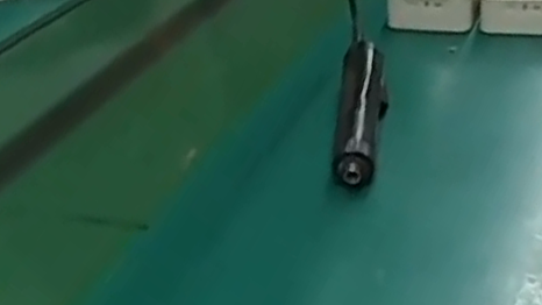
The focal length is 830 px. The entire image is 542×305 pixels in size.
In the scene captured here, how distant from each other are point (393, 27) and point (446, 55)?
87mm

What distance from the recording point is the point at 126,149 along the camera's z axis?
790 mm

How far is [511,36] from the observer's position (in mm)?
863

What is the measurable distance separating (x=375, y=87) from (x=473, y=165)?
0.500 feet

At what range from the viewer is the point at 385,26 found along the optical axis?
91.9cm

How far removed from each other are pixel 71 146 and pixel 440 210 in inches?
14.53

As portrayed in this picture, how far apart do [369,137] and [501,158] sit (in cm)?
10.6

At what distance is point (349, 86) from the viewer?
0.726 meters

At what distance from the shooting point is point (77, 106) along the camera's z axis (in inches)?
33.09

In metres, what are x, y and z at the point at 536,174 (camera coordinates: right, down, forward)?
(0.205, 0.017, 0.622)

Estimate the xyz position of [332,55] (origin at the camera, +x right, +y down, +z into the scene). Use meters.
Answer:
(0.060, -0.095, 0.801)

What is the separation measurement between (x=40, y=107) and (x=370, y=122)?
2.378 ft

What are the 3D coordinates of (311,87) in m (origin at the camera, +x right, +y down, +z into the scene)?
(0.039, -0.062, 0.788)

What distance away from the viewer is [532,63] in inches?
31.41

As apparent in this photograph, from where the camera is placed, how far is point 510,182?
593mm

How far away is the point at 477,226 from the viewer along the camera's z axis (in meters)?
0.569

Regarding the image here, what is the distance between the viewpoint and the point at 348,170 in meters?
0.636

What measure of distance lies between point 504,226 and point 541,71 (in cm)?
28.4
